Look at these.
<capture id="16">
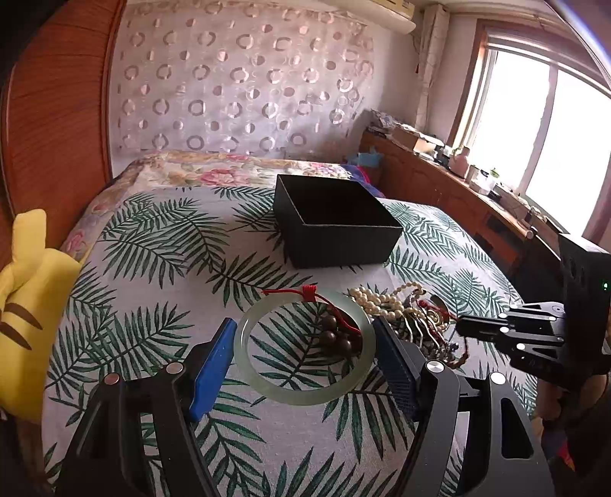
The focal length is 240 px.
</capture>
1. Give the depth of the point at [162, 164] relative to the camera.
101.9 cm.
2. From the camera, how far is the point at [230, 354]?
10.0 cm.
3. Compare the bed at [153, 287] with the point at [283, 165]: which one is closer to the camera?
The bed at [153, 287].
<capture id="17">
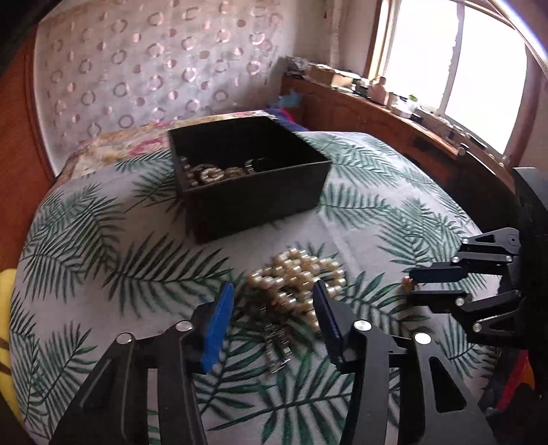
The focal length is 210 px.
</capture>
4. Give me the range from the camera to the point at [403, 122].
101.1 cm.
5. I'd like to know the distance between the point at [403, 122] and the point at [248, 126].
128.1 cm.
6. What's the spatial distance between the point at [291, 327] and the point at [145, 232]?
15.0 cm.
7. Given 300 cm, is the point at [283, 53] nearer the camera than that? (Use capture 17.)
Yes.
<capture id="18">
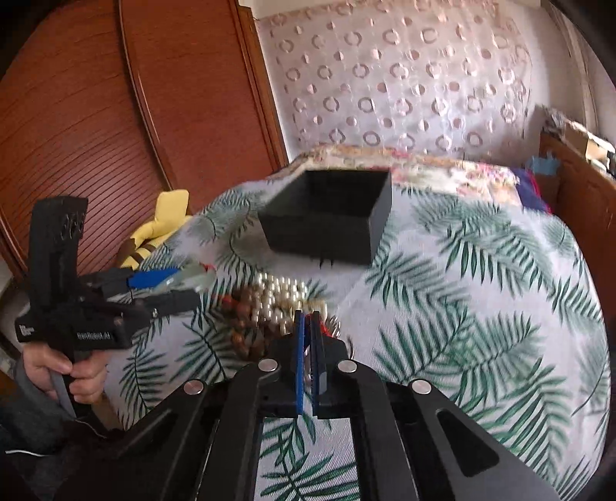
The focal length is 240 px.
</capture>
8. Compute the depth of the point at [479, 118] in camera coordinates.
127.4 cm.
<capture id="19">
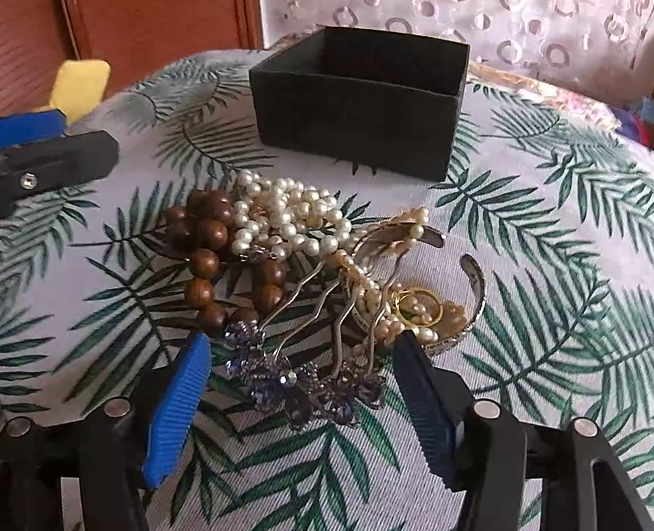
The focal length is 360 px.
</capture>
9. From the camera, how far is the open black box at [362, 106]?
18.7 cm.
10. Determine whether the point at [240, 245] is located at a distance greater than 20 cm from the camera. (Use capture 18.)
Yes.
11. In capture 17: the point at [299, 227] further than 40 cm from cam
No.
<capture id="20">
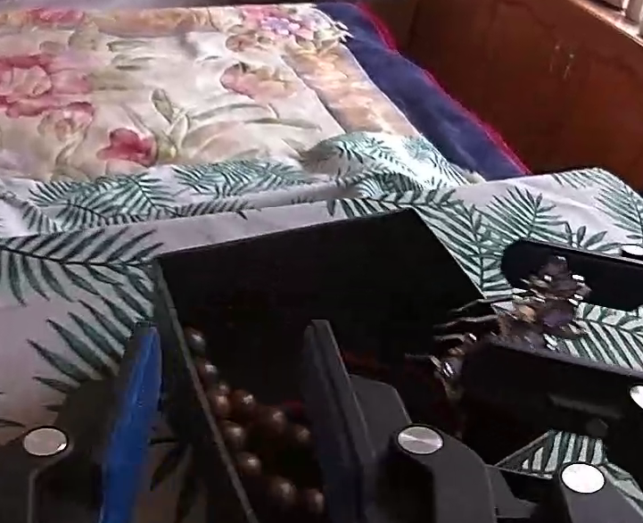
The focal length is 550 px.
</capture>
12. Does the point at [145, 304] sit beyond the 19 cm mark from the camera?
Yes.
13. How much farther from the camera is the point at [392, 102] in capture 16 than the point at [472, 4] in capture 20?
30.4 cm.
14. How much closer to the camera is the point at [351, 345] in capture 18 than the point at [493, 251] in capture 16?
87.6 cm.
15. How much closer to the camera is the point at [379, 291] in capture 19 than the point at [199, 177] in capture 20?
62.4 cm.
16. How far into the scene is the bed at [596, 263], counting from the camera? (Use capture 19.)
16.4 cm.
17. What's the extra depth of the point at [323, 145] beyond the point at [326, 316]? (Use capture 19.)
6.9 cm.
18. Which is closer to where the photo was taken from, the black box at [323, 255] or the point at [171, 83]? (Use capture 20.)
The black box at [323, 255].
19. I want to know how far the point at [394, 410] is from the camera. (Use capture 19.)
12.4 cm.
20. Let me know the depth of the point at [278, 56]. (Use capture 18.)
162.2 cm.
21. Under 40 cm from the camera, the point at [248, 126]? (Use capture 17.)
Yes.
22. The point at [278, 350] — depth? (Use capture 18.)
9.3 cm.
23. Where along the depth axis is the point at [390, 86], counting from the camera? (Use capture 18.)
148.0 cm.
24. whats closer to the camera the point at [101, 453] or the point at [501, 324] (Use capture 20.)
The point at [101, 453].
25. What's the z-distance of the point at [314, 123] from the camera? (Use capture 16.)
190.9 cm.
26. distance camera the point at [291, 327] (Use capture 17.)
13.1 cm.
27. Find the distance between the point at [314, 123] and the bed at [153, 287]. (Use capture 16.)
215.6 cm.
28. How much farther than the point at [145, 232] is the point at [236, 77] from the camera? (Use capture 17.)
143.1 cm.
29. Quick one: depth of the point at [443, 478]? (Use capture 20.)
7.6 cm.
